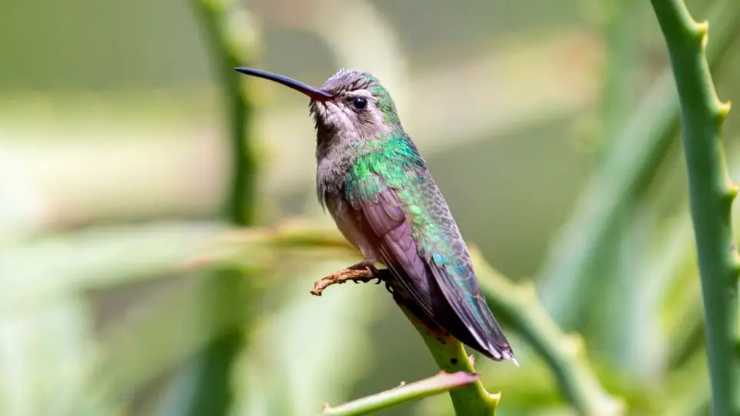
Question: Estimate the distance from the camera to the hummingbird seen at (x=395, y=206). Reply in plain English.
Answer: The hummingbird seen at (x=395, y=206) is at a depth of 28.1 cm.

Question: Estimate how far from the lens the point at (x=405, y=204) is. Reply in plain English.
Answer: Along the camera's viewing axis, the point at (x=405, y=204) is 28.4 cm out.

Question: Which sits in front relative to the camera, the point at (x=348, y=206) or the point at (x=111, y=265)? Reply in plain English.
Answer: Measured from the camera, the closer of the point at (x=348, y=206) and the point at (x=111, y=265) is the point at (x=348, y=206).

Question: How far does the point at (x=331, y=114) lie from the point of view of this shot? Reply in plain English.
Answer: The range from the camera to the point at (x=331, y=114) is 29.8 cm.

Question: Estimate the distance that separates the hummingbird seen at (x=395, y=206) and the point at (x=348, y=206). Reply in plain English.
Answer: The real-world distance between the hummingbird seen at (x=395, y=206) and the point at (x=348, y=206) is approximately 1.0 cm.

